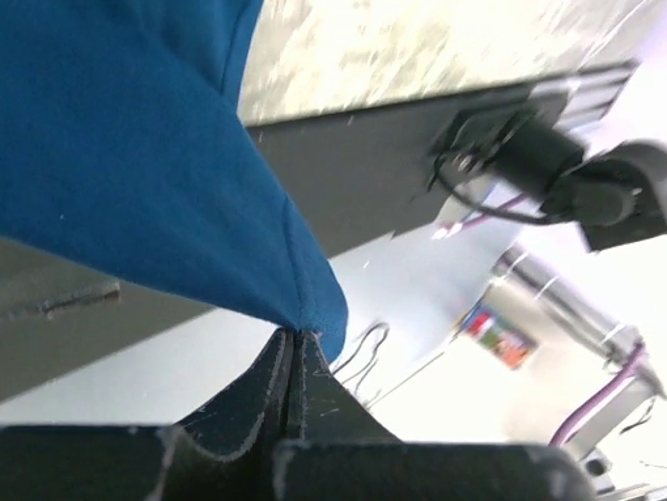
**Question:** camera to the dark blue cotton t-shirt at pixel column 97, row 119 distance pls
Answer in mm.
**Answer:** 174 mm

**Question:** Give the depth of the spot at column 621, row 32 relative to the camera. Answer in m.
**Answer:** 0.531 m

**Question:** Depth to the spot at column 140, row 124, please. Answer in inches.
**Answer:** 7.2 in

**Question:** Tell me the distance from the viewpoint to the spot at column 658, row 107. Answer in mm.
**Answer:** 632 mm

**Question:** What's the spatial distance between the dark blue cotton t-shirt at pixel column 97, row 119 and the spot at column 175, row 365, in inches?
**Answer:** 7.6 in

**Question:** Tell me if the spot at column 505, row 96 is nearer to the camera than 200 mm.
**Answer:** nope

